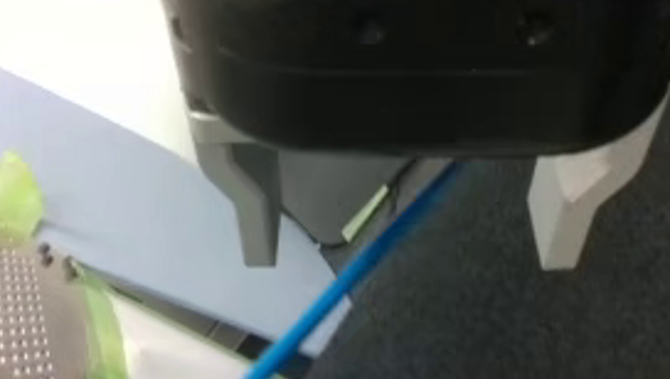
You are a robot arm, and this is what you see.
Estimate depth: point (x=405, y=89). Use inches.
Point (x=405, y=89) has a depth from the camera of 3.4 inches.
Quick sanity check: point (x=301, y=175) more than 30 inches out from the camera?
Yep
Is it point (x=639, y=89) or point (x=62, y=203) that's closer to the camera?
Of point (x=639, y=89) and point (x=62, y=203), the shallower in depth is point (x=639, y=89).
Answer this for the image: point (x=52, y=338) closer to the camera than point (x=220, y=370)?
Yep
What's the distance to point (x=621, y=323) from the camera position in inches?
The camera sees point (x=621, y=323) at a depth of 30.5 inches.
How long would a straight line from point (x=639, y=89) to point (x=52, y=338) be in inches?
Between point (x=639, y=89) and point (x=52, y=338), the distance is 24.7 inches.
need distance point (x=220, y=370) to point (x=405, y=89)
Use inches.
The estimated distance from point (x=405, y=89) to point (x=220, y=370) is 32.0 inches.
